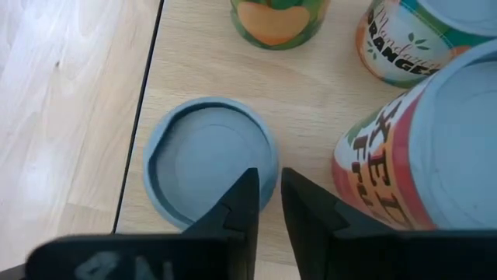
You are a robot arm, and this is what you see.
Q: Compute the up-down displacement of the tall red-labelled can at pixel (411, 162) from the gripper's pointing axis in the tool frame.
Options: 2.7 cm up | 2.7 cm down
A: 2.7 cm up
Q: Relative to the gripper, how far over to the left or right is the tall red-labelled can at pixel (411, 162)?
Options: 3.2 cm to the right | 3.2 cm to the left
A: 3.2 cm to the right
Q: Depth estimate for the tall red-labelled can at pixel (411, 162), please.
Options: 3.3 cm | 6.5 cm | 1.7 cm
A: 6.5 cm
